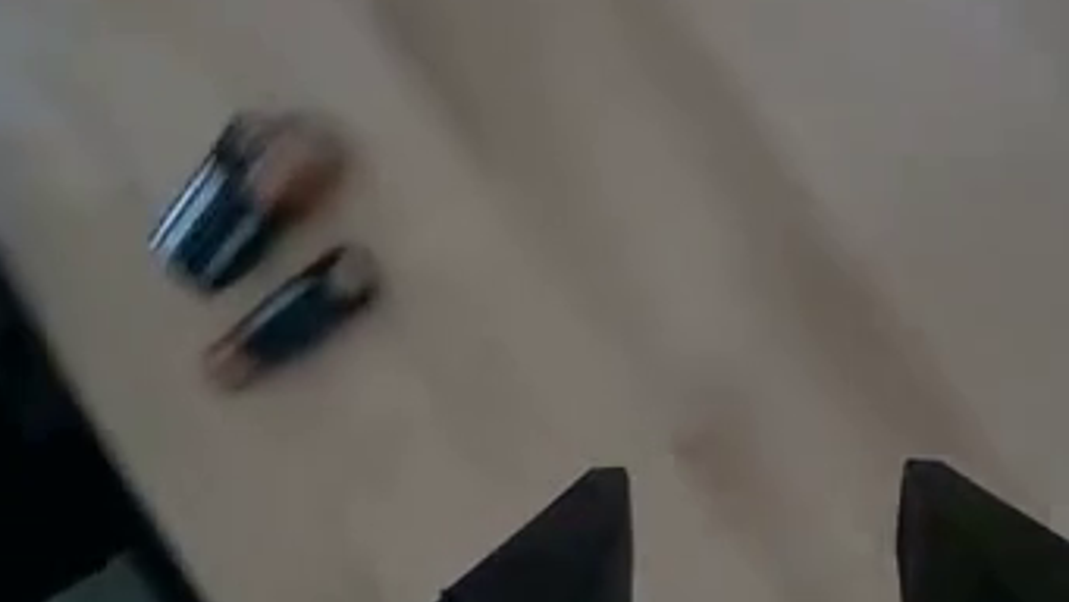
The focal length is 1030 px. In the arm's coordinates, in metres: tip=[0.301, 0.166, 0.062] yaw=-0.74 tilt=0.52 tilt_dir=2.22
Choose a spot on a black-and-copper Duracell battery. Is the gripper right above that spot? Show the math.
Black-and-copper Duracell battery: at (324, 296)
Going straight down, the gripper lands at: (929, 339)
Gap right in the picture ≈ -0.123 m
Gap up in the picture ≈ -0.005 m (measured in the arm's xy plane; from this camera angle, the point appears above the landing spot)
Picture right, in the arm's axes = (cos(yaw), sin(yaw)) = (cos(-0.74), sin(-0.74)) = (0.738, -0.674)
Picture up, in the arm's axes = (-sin(yaw), cos(yaw)) = (0.674, 0.738)
Move = gap right * picture right + gap up * picture up = -0.123 * (0.738, -0.674) + (-0.005) * (0.674, 0.738) = (-0.094, 0.079) m
New position = tip + move = (0.301, 0.166) + (-0.094, 0.079) = (0.207, 0.245) m
Length of the move = sqrt((-0.094)^2 + 0.079^2) = 0.123 m
Lined up (within 0.02 m)? 0.123 >= 0.02, so no
